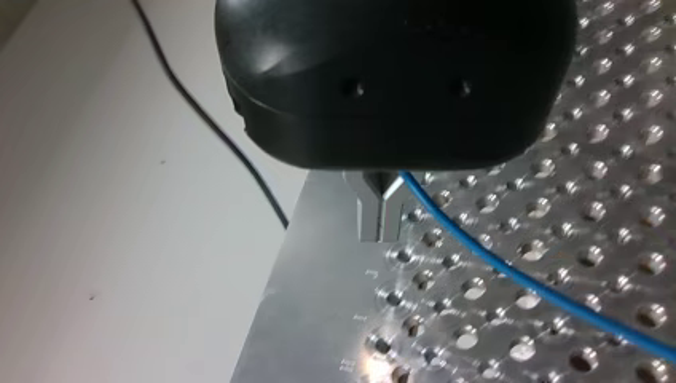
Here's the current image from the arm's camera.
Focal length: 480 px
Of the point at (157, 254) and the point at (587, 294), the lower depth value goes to the point at (587, 294).
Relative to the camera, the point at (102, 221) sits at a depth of 1.17 meters.
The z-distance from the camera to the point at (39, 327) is 1.06 meters.
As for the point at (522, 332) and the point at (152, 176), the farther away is the point at (152, 176).
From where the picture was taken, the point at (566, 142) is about 0.21 meters away.
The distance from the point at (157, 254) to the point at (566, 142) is 0.99 meters.
